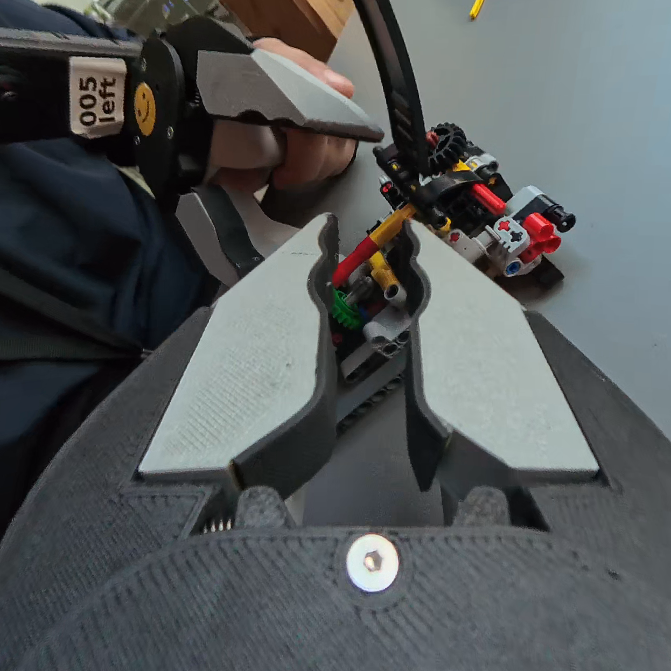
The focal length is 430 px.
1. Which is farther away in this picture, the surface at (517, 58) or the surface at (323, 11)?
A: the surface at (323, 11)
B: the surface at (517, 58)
A
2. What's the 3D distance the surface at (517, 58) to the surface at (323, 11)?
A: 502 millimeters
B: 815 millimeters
B
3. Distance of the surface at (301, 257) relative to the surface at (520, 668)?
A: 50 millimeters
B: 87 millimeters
B
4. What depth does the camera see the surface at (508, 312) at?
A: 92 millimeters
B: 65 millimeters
A
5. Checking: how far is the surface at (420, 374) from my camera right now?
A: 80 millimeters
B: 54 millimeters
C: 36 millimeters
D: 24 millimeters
A
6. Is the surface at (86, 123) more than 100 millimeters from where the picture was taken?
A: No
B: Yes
B
